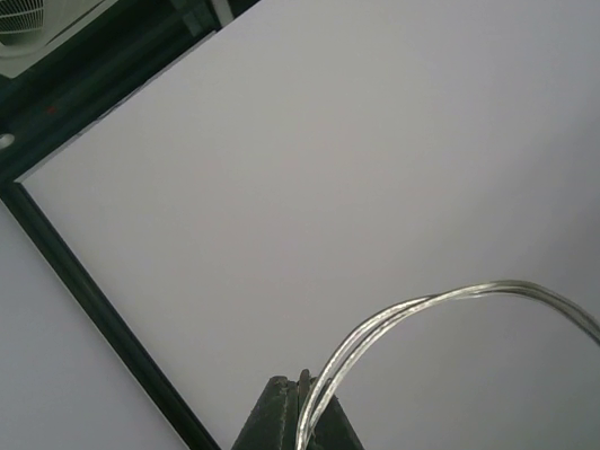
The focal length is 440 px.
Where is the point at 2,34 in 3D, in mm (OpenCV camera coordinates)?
(-1365, -875, 2045)

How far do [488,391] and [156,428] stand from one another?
0.541 m

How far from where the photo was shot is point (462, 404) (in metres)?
0.724

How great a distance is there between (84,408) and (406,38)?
704mm

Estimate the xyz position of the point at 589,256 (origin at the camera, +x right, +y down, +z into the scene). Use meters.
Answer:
(0.472, 0.052, 0.714)

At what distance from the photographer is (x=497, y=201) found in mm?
711

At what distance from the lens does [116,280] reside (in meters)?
0.726

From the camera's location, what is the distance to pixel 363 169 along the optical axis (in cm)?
71.1

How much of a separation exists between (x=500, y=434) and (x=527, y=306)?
224mm

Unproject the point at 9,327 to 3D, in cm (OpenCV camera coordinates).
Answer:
(-35.2, 12.4, 52.4)

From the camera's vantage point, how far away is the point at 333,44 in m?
0.705

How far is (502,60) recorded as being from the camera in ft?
2.310

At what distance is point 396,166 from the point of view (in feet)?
2.332

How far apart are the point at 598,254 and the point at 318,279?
45.9 cm

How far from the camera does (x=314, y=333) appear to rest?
0.721m

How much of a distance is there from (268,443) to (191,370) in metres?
0.721

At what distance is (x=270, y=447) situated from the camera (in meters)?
0.061

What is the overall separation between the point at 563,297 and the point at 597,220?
0.135m
